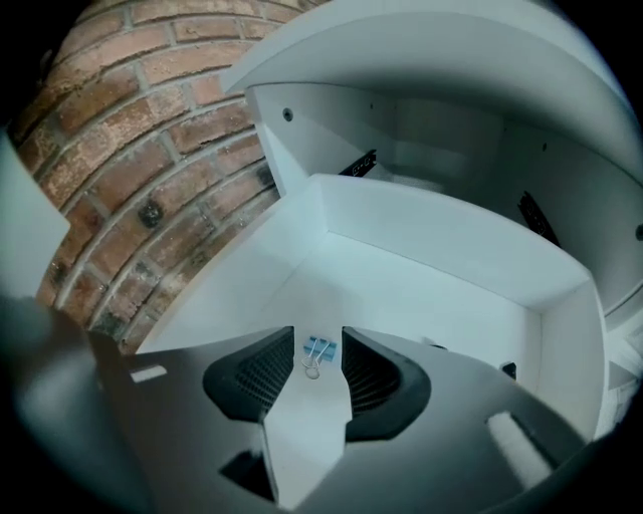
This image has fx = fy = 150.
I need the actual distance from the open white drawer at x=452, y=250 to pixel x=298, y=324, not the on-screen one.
16.7cm
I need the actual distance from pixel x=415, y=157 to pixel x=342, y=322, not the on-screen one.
57.3cm
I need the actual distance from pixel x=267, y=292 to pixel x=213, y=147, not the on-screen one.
23.7cm
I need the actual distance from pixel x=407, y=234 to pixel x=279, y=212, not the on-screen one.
12.8cm
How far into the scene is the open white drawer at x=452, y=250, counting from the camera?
11.8cm
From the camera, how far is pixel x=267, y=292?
15.6cm
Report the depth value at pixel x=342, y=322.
13.7cm
